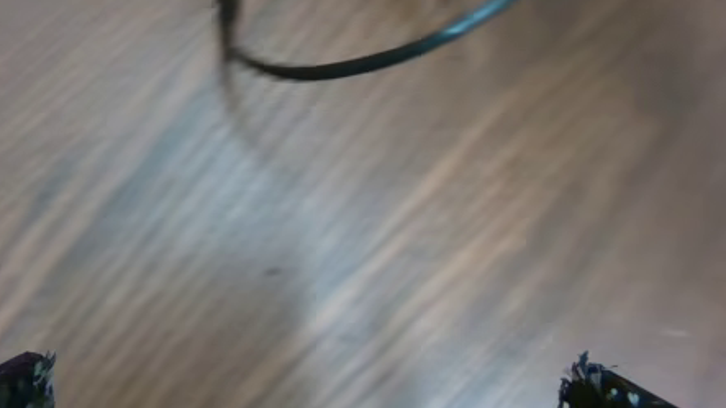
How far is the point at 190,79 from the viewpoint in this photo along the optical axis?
23.4 cm

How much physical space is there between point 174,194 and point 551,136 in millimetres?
182

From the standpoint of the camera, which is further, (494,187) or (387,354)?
(494,187)

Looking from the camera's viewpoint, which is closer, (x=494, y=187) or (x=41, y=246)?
(x=41, y=246)

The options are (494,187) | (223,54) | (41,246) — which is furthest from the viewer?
(494,187)

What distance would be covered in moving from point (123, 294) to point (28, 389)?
141 mm

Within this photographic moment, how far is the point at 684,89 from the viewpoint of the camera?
291mm

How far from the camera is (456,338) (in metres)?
0.245

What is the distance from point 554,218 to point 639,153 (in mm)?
60

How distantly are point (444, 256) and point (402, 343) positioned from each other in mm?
44

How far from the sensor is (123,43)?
0.230m

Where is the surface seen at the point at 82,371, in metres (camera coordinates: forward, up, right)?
(0.208, -0.068, -0.114)

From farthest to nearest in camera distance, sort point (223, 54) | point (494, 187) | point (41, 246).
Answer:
point (494, 187) > point (223, 54) > point (41, 246)

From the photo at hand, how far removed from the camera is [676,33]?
0.295 m

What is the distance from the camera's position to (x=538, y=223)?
262mm

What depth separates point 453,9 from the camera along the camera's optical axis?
0.268m

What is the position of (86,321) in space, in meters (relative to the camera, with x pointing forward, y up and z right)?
(0.211, -0.049, -0.115)

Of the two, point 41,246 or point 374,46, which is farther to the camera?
point 374,46

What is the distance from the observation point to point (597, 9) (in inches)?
11.28

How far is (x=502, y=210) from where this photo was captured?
0.849ft

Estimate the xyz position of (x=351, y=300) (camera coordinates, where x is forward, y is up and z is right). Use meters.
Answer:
(0.237, -0.043, -0.005)

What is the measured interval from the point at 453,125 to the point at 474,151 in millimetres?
16

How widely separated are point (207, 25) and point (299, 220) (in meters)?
0.099
